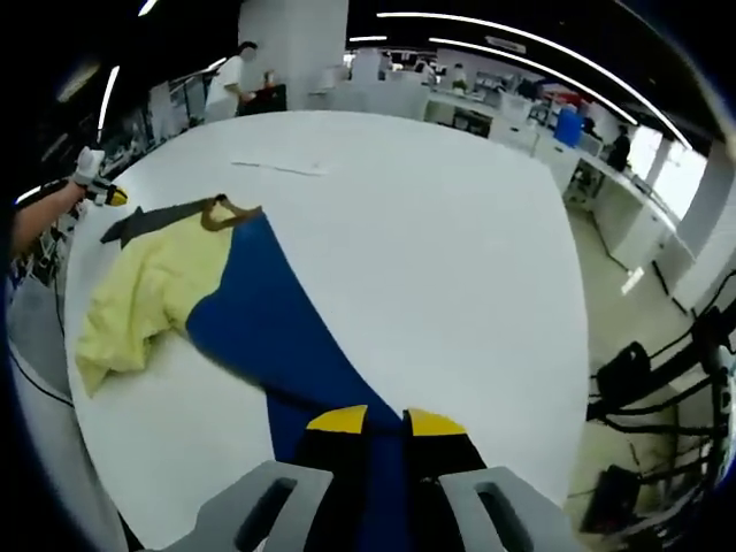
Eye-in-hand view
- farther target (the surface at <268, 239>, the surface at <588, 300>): surface at <588, 300>
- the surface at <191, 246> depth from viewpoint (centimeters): 25.4
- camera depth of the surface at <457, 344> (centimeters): 19.7
